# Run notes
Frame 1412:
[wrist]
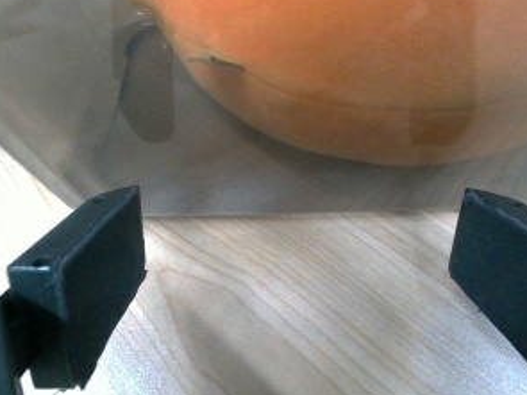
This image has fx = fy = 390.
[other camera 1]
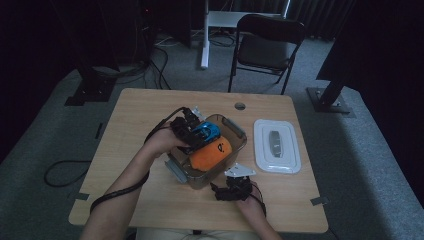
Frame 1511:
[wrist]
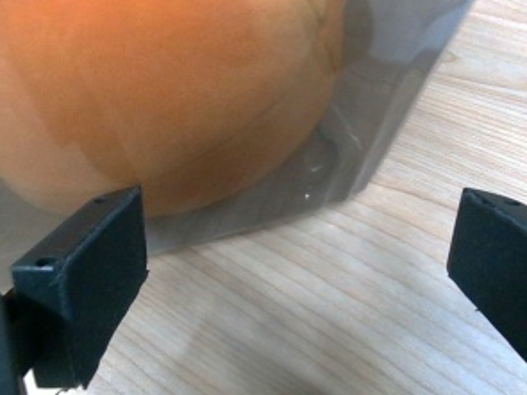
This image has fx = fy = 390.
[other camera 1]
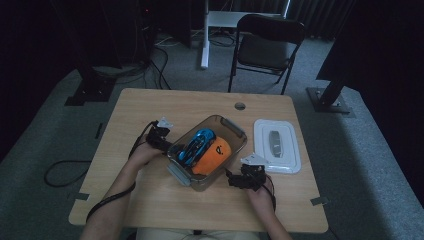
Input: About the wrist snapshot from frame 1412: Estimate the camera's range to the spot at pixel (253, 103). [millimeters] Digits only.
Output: 75
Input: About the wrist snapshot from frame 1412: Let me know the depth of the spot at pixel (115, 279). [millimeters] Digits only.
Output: 76
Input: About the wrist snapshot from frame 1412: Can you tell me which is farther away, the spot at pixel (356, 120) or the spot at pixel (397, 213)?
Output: spot at pixel (397, 213)
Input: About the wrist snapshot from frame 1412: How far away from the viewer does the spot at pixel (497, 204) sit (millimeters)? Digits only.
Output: 79
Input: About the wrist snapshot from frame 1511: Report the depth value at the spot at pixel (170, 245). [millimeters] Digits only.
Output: 145
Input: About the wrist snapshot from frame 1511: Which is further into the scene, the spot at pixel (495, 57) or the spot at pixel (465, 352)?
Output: spot at pixel (495, 57)
